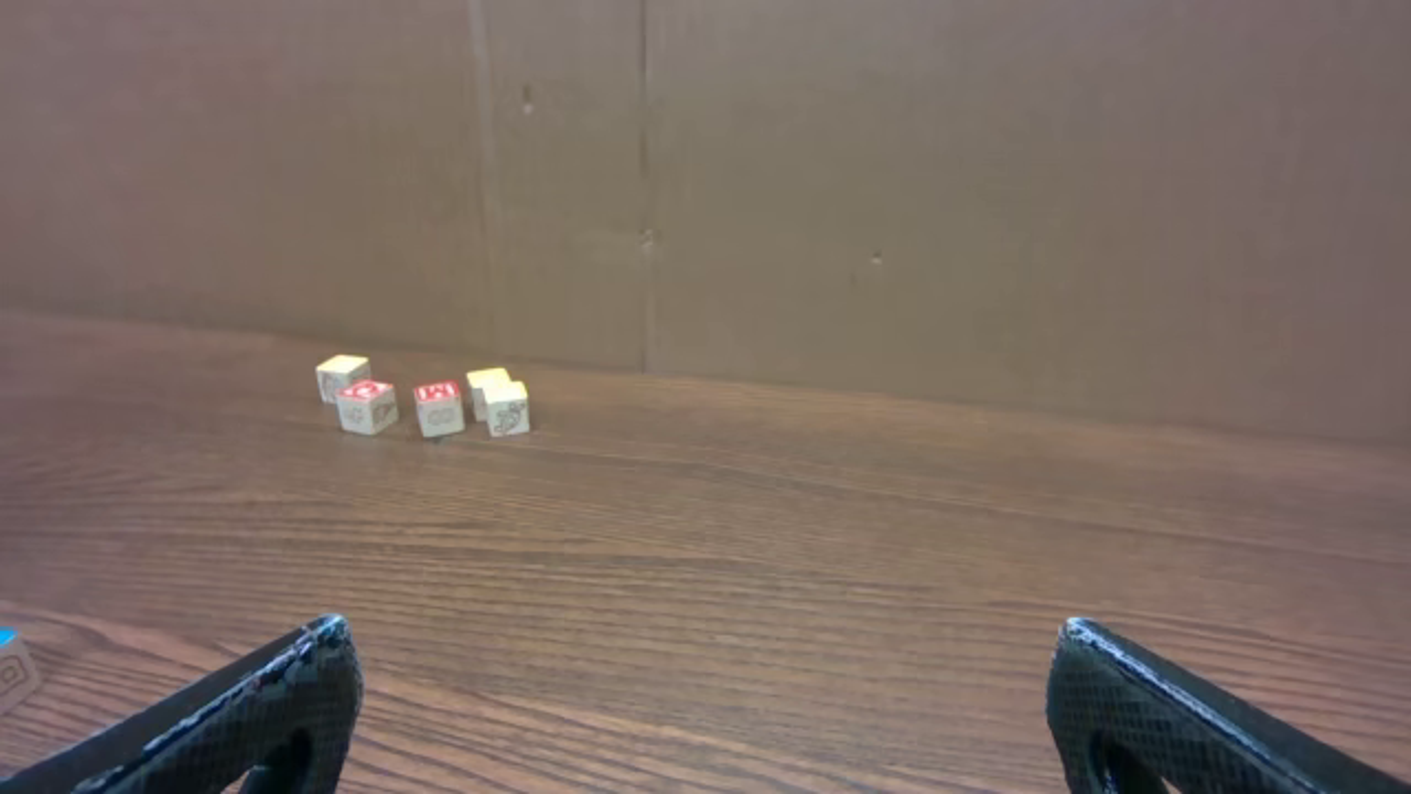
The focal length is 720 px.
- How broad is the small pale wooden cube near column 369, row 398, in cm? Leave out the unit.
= 3.9
